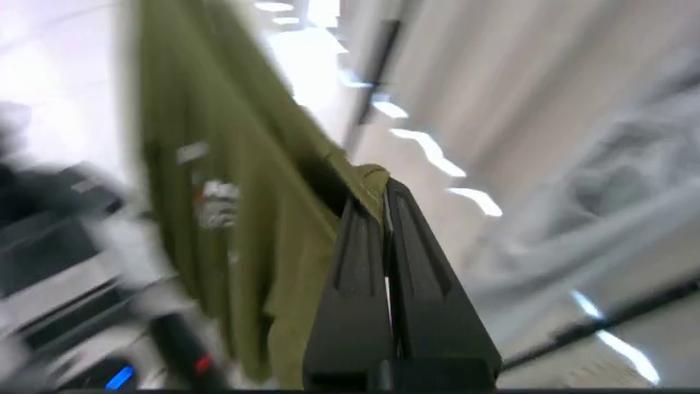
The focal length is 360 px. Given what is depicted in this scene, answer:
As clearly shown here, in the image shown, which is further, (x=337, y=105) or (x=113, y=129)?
(x=337, y=105)

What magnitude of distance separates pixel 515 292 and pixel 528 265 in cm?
5.0

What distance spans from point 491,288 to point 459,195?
3.298 feet

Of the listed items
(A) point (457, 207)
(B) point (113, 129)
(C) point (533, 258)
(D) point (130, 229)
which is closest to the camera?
(C) point (533, 258)

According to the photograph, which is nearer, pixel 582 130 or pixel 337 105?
pixel 582 130

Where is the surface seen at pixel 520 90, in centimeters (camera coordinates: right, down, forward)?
(64.0, -38.7, 129.3)

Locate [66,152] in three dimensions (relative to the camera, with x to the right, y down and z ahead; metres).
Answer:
(-0.946, -0.142, 1.175)

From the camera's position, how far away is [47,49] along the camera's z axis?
4.690 ft

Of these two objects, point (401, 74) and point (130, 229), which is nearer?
point (130, 229)

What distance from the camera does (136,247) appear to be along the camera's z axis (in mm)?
1051

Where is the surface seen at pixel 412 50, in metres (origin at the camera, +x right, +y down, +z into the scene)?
(0.303, -0.661, 1.612)

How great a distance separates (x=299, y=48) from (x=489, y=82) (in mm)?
1076

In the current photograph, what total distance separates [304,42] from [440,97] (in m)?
0.892

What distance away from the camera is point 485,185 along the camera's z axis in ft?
5.116

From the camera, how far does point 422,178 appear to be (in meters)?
1.578

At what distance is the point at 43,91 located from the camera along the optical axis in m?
1.296

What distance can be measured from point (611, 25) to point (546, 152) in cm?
44.2

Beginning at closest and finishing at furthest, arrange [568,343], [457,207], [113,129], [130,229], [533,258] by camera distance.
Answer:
[533,258]
[568,343]
[130,229]
[113,129]
[457,207]

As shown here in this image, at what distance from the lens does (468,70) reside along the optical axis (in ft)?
4.728

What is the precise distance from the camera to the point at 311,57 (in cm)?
193.6

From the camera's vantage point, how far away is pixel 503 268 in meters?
0.601

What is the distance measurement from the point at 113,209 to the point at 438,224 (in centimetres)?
115.2

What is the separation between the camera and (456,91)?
152.3 centimetres
